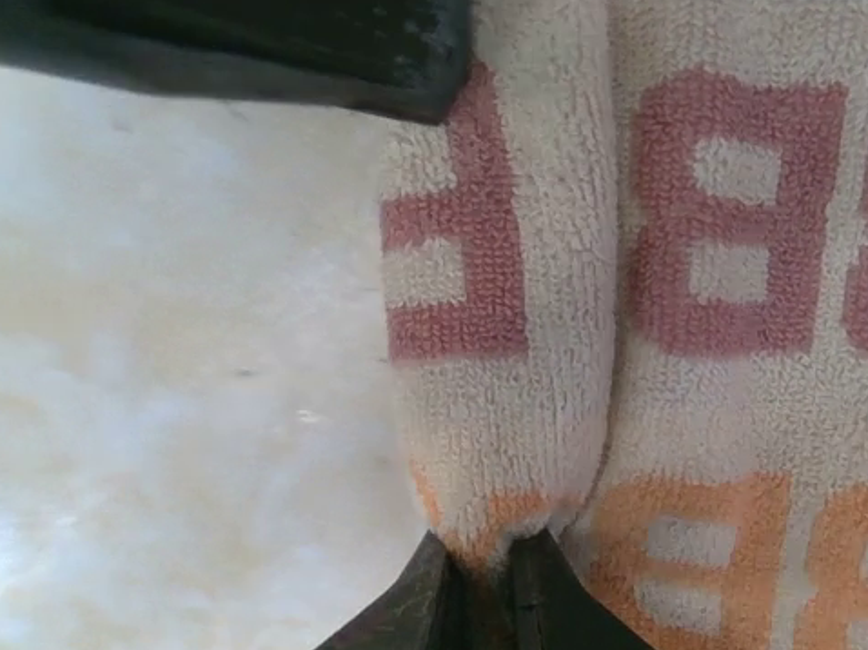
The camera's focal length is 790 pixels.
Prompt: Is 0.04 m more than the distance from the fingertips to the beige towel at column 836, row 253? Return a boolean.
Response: False

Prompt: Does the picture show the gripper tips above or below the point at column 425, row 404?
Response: Below

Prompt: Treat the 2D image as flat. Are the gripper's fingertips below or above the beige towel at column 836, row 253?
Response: Below

